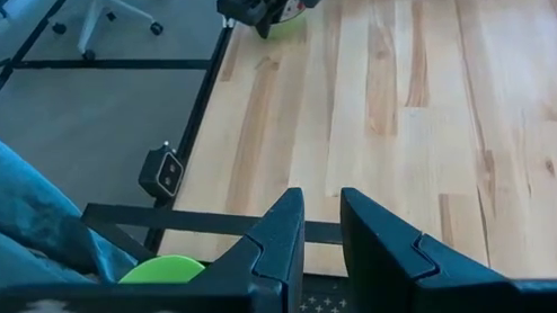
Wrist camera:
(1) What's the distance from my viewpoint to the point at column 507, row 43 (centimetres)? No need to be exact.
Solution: roughly 52 centimetres
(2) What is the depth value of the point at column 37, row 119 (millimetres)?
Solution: roughly 1823 millimetres
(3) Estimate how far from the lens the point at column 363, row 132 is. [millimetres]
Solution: roughly 479 millimetres
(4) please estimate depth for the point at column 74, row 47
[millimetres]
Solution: roughly 2101 millimetres
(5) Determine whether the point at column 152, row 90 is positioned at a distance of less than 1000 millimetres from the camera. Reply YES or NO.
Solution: NO
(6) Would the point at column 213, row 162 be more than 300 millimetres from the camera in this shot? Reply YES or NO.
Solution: YES
